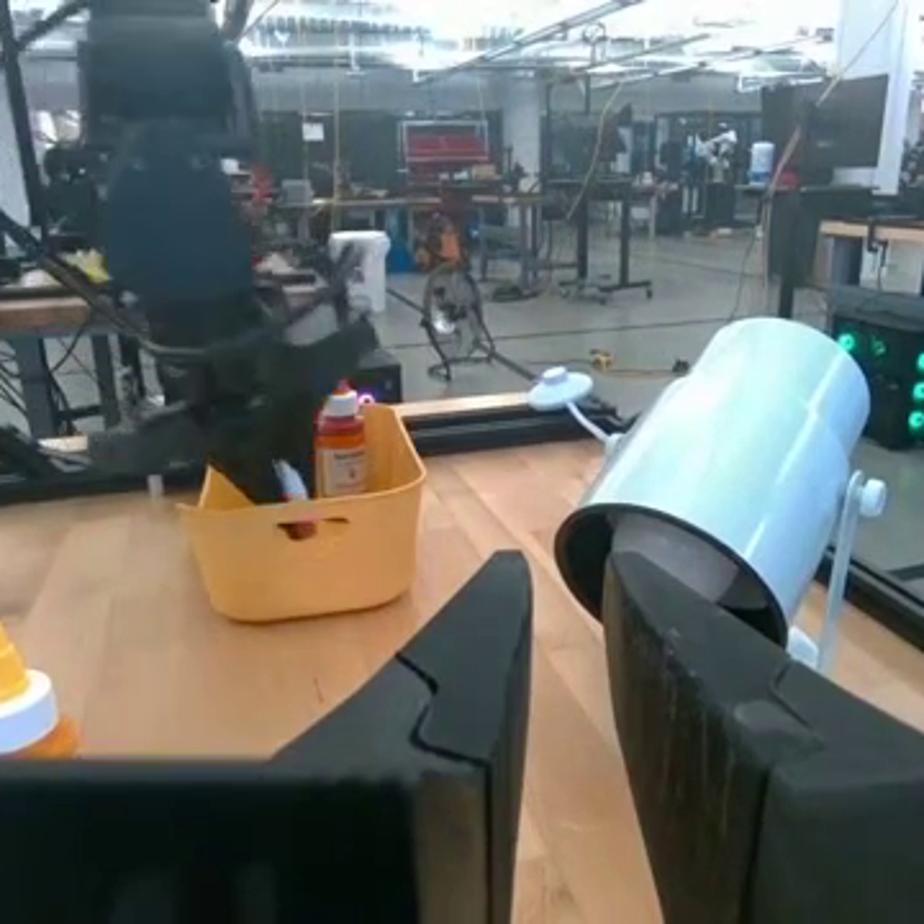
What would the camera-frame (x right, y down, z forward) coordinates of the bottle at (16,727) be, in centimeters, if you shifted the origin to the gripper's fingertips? (-15.7, 6.4, 14.5)
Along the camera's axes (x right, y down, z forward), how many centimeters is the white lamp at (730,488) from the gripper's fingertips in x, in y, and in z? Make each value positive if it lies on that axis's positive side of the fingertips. (8.5, -0.6, 23.2)
